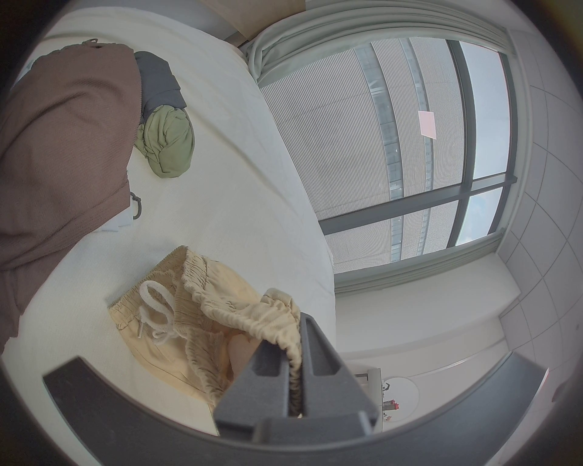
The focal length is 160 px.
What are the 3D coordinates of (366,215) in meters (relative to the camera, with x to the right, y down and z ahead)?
(0.705, -0.169, 1.383)

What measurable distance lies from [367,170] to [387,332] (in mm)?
1780

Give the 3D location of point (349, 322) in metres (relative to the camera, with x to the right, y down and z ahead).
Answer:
(0.720, 1.115, 1.734)

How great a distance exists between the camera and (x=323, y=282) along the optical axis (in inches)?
39.55

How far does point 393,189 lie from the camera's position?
123.7 centimetres

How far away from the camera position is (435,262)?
1455mm

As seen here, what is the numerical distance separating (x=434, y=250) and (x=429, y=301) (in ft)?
2.106

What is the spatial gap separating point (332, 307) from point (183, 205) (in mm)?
1227

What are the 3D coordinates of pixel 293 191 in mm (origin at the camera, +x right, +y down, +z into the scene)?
(14, -235, 876)

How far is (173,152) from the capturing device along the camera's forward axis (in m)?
0.192

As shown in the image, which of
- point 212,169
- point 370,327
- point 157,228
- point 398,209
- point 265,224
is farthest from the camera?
point 370,327

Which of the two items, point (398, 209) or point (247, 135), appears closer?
point (247, 135)

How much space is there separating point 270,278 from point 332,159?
106.6 centimetres

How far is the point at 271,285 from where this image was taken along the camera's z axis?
43.3cm

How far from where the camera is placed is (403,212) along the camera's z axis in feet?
4.122

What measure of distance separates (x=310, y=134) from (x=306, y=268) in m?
0.938

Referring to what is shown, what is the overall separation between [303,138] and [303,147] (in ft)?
0.241

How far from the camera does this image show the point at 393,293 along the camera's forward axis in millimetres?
1732

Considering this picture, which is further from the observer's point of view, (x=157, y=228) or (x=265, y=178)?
(x=265, y=178)

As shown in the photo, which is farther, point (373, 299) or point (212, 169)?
point (373, 299)

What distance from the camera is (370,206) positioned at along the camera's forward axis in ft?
4.519

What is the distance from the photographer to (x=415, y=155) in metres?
1.002

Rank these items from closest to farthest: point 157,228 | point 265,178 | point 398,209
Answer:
point 157,228, point 265,178, point 398,209
